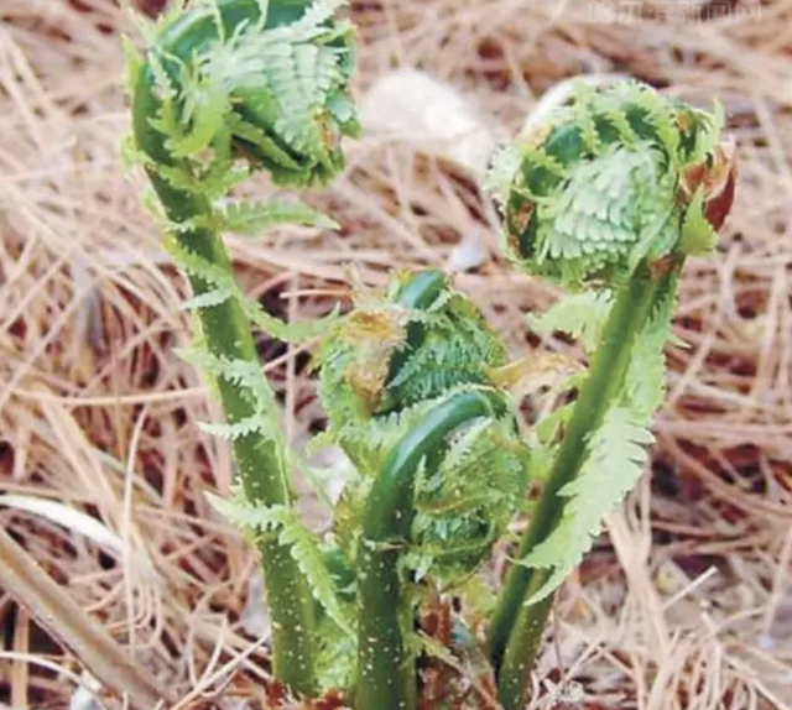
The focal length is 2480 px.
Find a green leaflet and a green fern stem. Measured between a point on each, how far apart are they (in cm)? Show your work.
Green leaflet: at (593, 495), depth ~ 48.0 cm
Green fern stem: at (253, 465), depth ~ 50.7 cm
Offset in the image plane ~ 6.8 cm
Depth offset = 50.7 - 48.0 = 2.7 cm
Distance = sqrt(offset in the image plane**2 + depth offset**2) = sqrt(6.8**2 + 2.7**2) = 7.3 cm
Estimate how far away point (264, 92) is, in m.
0.46
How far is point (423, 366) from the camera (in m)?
0.48
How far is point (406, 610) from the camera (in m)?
0.50
